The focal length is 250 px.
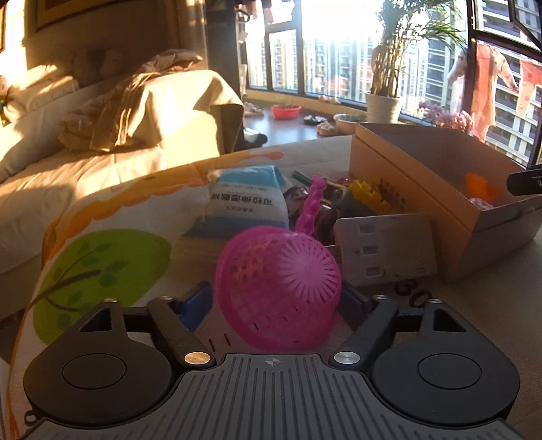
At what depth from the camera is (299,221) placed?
7.73 inches

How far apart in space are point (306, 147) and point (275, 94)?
322.8 centimetres

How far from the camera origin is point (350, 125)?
2.057 metres

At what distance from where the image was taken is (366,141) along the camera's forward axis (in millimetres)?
260

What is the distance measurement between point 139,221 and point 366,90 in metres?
2.731

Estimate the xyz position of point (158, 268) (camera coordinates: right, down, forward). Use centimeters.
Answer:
(-9.5, 3.8, 19.4)

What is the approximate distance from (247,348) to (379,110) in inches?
79.56

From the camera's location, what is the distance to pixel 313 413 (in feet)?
0.135

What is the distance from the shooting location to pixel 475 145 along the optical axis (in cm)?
27.1

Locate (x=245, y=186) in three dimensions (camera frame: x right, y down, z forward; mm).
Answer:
(-22, -30, 204)

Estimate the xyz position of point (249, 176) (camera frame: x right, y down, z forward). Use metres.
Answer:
(-0.020, -0.040, 0.217)

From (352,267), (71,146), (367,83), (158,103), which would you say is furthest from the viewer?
(367,83)

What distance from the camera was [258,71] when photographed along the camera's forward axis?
3382 millimetres

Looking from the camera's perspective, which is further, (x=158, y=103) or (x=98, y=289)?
(x=158, y=103)

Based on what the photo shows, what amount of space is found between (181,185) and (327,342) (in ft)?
0.828

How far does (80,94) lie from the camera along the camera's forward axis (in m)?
0.890

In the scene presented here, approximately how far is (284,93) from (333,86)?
0.712 metres

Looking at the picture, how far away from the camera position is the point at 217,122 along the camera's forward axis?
822 mm

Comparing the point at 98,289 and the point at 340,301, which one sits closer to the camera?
the point at 340,301

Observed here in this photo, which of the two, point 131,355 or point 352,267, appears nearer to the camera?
point 131,355

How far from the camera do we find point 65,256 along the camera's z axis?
0.205m

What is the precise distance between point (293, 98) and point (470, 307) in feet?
10.610

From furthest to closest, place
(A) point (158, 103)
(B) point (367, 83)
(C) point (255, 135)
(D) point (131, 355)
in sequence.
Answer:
(B) point (367, 83) > (C) point (255, 135) > (A) point (158, 103) > (D) point (131, 355)
